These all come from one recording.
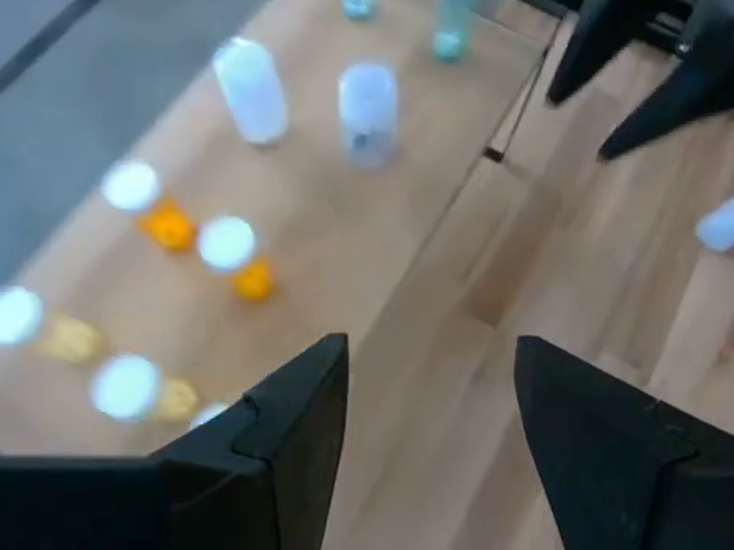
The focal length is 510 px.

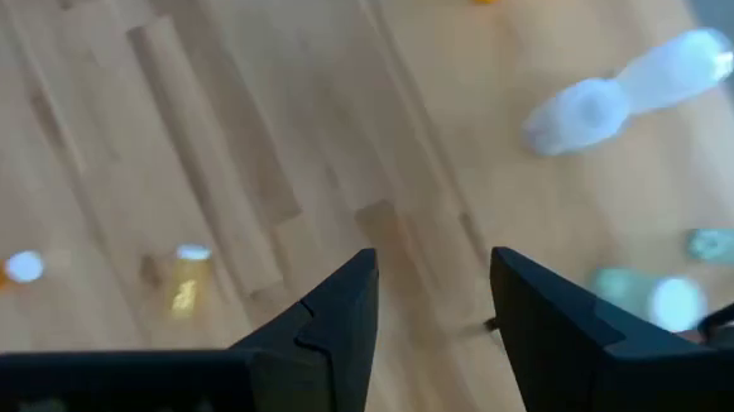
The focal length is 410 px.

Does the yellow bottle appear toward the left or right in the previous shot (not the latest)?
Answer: left
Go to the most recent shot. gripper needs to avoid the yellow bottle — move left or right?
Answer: right
